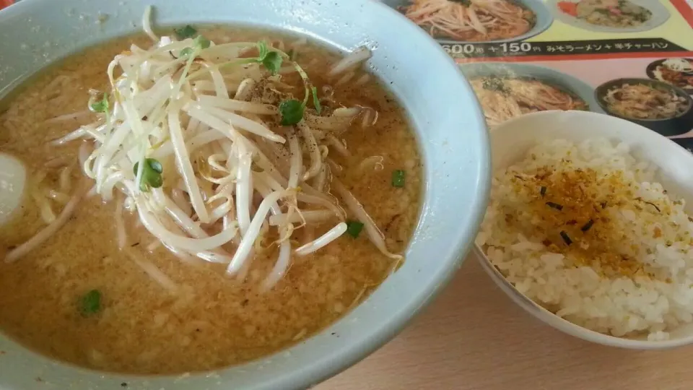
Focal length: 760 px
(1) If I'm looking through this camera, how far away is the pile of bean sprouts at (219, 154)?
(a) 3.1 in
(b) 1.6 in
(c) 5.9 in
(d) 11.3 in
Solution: d
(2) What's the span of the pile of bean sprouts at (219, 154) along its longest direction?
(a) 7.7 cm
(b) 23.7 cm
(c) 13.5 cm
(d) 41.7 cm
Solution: c
